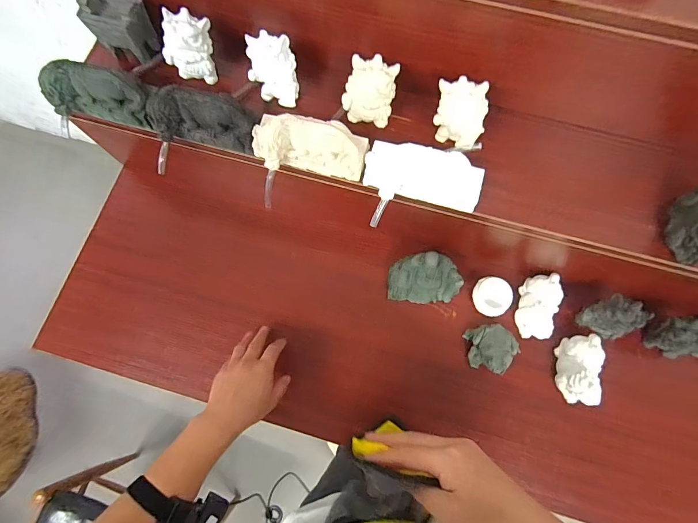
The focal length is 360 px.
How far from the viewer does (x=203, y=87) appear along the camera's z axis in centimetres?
62.0

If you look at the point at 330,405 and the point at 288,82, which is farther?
the point at 330,405

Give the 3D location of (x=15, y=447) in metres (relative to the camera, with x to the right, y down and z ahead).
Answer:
(-1.348, 0.750, 1.461)

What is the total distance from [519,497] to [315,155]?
0.47m

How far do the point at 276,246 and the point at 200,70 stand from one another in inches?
13.60

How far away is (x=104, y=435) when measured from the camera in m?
1.66

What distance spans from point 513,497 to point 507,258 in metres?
0.46

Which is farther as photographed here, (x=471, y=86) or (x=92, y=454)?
(x=92, y=454)

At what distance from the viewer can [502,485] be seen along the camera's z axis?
0.34 meters

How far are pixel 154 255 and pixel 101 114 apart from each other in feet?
0.92

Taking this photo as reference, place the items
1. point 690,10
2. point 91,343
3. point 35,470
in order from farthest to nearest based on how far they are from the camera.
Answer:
1. point 35,470
2. point 91,343
3. point 690,10

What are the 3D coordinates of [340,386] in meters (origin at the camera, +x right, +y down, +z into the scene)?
(-0.017, 0.235, 0.679)

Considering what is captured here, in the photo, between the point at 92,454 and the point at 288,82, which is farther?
the point at 92,454

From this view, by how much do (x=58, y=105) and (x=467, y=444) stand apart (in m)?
0.73

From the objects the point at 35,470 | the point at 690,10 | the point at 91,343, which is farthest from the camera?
the point at 35,470

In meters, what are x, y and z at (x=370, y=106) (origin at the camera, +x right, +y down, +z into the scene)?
(0.031, -0.230, 0.537)

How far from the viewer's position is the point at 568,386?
630mm

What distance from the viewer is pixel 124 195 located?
0.76 meters

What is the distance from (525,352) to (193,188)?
0.74m

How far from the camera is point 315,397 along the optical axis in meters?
0.68

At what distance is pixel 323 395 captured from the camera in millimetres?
676

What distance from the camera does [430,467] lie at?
13.84 inches

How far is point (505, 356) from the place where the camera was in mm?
625
